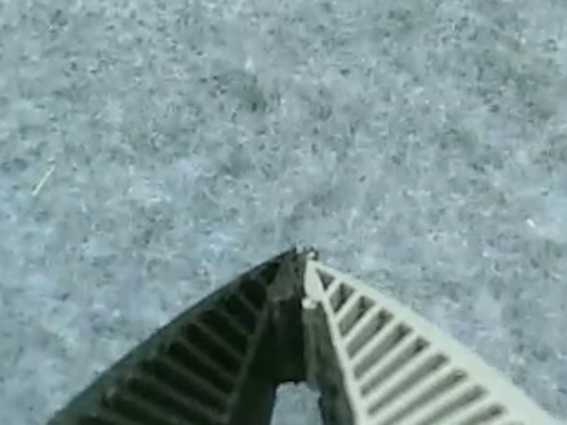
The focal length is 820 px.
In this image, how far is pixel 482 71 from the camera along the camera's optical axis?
137 mm

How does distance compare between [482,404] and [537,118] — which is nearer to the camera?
[482,404]

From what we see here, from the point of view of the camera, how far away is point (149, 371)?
10.4 centimetres

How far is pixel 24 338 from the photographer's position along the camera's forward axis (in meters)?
0.14

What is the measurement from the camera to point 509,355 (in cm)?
13.5

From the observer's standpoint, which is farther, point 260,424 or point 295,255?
point 295,255

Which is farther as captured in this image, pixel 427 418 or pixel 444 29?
pixel 444 29

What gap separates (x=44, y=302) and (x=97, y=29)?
0.05 m

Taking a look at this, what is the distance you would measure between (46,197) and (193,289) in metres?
0.03

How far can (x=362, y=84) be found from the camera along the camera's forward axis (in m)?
0.14

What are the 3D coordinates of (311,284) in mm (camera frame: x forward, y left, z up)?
(123, -4, -11)

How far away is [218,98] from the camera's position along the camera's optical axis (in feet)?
0.47

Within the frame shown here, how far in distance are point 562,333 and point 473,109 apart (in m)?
0.04

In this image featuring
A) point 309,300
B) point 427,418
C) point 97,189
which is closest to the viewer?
point 427,418

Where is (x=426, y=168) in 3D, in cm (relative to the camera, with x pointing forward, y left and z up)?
(13.8, -2.4, 0.8)

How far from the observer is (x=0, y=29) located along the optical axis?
5.83 inches

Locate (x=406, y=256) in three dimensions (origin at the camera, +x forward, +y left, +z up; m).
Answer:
(0.138, -0.021, -0.008)

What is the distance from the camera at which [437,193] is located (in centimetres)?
13.8

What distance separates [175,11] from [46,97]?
0.03 m

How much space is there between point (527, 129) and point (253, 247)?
0.05 meters

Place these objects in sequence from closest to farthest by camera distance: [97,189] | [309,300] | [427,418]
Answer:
1. [427,418]
2. [309,300]
3. [97,189]

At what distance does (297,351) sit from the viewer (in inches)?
4.87
